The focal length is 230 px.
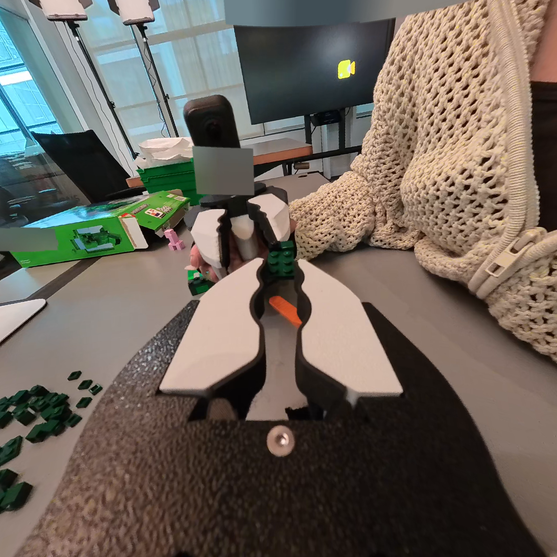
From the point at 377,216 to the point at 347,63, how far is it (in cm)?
295.8

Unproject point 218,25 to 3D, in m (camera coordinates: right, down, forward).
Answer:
(-0.814, -3.454, 3.189)

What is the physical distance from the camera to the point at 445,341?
0.630ft

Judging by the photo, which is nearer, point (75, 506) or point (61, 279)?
point (75, 506)

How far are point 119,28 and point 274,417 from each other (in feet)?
16.578

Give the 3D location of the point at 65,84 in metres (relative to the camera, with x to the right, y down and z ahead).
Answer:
(-2.830, -2.572, 3.104)

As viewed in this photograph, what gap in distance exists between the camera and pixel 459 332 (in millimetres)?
197

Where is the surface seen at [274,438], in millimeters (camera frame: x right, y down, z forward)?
(-1, 35, 51)

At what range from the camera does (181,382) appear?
0.065 metres

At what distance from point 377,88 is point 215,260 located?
26.2 centimetres

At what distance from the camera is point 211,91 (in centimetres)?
356.3

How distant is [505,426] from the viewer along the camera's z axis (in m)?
0.137

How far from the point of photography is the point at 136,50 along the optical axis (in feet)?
10.728

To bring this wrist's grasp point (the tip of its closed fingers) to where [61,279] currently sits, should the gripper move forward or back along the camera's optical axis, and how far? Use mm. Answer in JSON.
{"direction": "forward", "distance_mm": 283}

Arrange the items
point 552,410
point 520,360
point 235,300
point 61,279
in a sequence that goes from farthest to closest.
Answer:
point 61,279 > point 520,360 > point 552,410 > point 235,300

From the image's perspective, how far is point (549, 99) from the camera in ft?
0.465

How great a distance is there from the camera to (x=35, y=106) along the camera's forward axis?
11.434 ft

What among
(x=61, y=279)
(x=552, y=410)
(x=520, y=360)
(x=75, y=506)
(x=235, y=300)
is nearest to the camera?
(x=75, y=506)

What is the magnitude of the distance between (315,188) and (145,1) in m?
1.984

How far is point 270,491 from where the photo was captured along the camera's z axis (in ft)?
0.140

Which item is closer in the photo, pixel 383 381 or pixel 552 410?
pixel 383 381

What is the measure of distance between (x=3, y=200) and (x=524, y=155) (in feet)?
13.492

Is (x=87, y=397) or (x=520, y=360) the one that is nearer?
(x=520, y=360)

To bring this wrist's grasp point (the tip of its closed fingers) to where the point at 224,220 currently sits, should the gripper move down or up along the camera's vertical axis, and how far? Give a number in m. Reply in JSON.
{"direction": "up", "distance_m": 0.041}

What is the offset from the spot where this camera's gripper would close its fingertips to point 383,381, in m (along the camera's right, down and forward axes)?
(0.029, 0.038, -0.078)

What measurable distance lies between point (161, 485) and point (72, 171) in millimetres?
1613

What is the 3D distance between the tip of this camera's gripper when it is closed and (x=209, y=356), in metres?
0.082
